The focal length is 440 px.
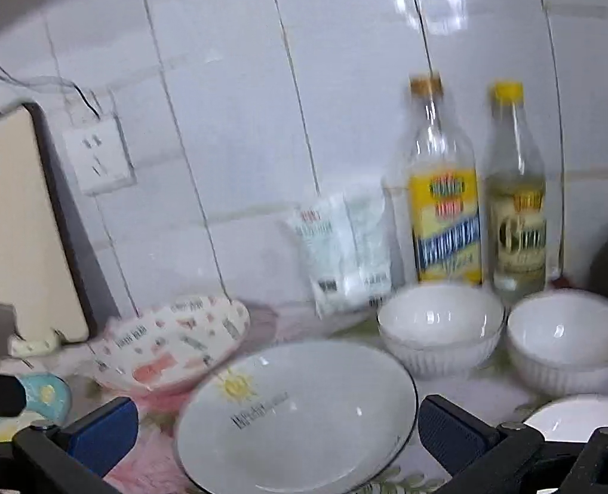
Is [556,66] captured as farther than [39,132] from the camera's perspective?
No

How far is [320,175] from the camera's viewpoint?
0.516 metres

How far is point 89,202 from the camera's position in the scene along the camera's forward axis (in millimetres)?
560

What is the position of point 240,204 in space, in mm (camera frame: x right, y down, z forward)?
(-77, -52, 540)

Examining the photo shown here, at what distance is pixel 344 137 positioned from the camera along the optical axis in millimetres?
495

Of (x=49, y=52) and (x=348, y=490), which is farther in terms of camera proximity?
(x=49, y=52)

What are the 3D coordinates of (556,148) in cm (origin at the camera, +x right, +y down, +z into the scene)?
(30.0, -12.5, 46.1)

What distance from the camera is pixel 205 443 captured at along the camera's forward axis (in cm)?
32.6

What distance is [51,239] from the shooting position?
1.771 feet

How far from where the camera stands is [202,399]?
0.372m

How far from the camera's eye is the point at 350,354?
1.345 feet

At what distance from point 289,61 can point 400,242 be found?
24.4cm

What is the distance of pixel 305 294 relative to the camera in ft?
1.871

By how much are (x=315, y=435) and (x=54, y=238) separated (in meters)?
0.434

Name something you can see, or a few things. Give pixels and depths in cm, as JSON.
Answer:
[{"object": "pink plate", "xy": [170, 343], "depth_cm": 52.8}, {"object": "white plate", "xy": [297, 420], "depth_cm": 36.8}]

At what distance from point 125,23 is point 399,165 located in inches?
14.57

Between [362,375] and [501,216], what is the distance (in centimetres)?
23.1

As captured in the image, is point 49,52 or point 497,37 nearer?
point 497,37
